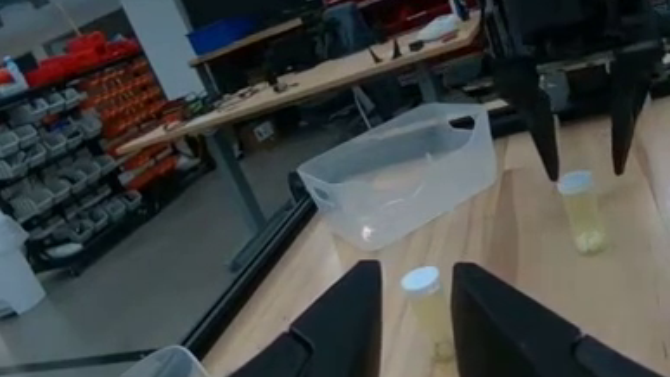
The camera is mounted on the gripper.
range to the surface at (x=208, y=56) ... 14.1 feet.
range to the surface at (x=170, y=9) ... 18.1 feet.
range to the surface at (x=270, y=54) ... 11.3 feet.
